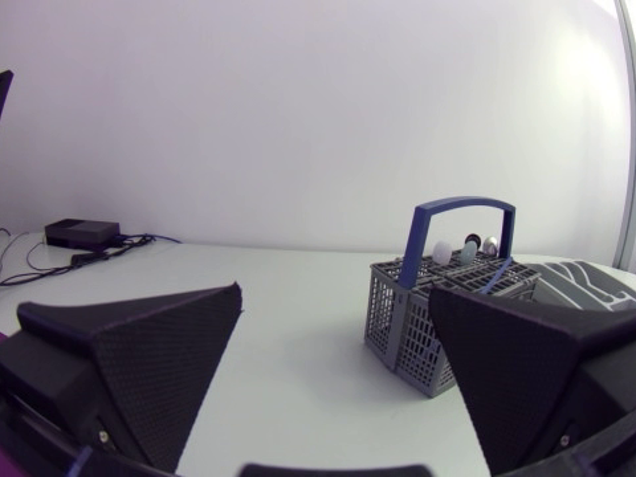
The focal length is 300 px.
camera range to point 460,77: 698 mm
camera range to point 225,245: 810 mm
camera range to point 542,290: 474 mm
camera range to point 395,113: 726 mm
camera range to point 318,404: 291 mm
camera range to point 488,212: 818 mm
